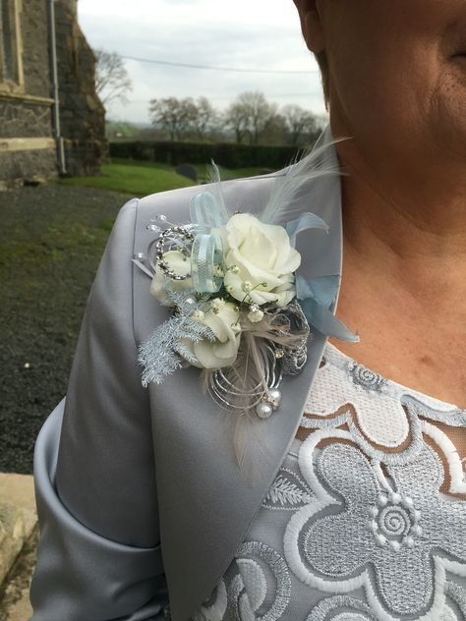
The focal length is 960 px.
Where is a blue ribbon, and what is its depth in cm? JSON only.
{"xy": [206, 242], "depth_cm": 67.3}
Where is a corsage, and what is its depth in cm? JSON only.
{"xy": [238, 294], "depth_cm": 67.0}
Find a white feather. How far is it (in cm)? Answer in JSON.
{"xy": [296, 182], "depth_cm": 72.0}
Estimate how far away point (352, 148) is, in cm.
73.5
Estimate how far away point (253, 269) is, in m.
0.672
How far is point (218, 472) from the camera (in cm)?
67.2
